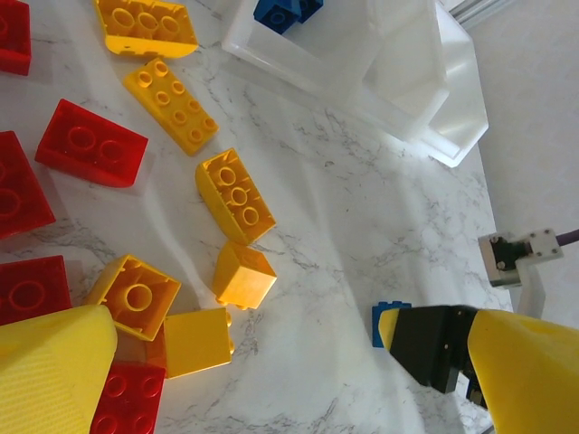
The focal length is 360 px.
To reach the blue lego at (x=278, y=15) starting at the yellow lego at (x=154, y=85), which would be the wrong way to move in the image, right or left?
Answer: left
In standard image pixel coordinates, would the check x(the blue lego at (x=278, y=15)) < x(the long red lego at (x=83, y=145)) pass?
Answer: no
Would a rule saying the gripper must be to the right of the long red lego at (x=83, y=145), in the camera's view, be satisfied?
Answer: yes
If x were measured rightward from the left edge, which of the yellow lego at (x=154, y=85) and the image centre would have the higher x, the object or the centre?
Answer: the centre
